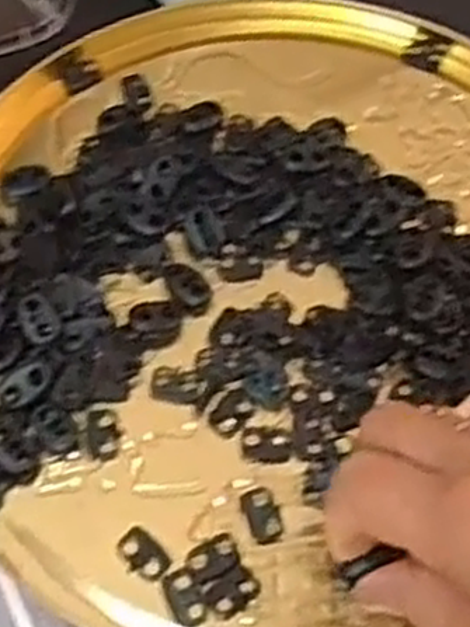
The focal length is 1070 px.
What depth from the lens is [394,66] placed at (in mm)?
484

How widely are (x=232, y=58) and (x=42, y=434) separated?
19.9 cm

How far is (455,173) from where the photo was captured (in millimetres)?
461

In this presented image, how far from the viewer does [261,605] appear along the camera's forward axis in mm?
369

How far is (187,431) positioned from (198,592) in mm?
57

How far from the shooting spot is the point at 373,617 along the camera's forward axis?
1.217 ft

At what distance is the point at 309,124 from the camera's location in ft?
1.511

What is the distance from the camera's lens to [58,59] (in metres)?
0.475

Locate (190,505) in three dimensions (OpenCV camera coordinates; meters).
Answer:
(-0.016, 0.066, 0.382)

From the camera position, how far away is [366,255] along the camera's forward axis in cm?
42.8

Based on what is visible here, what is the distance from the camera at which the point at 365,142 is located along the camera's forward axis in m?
0.464

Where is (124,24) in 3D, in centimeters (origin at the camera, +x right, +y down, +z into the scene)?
(-5.1, -13.3, 48.1)

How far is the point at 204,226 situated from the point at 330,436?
0.097 meters

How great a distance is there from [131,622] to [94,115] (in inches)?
8.40

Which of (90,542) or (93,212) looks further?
(93,212)

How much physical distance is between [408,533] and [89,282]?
16.0 centimetres

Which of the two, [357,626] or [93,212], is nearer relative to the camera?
[357,626]

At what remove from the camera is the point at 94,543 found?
37.2 cm

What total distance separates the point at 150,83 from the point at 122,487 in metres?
0.186

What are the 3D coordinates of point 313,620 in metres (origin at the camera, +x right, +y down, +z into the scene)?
(0.026, 0.101, 0.369)
